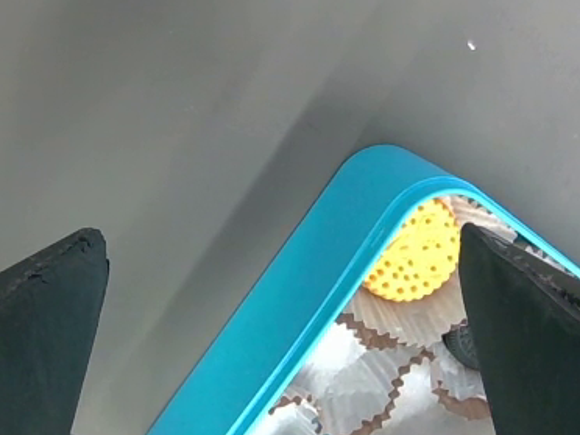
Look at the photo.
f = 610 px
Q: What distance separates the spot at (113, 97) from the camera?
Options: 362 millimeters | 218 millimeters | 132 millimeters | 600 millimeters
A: 218 millimeters
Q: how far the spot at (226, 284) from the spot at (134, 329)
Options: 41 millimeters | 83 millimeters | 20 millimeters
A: 41 millimeters
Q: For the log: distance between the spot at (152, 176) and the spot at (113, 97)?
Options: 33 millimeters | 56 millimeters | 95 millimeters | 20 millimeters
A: 33 millimeters
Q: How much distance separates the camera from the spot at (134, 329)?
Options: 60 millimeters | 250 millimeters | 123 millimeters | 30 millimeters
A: 250 millimeters
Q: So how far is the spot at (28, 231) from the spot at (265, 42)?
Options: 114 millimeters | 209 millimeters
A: 114 millimeters
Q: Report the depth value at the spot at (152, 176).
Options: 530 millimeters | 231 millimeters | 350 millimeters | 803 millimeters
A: 231 millimeters
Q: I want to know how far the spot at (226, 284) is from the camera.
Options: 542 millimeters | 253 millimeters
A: 253 millimeters
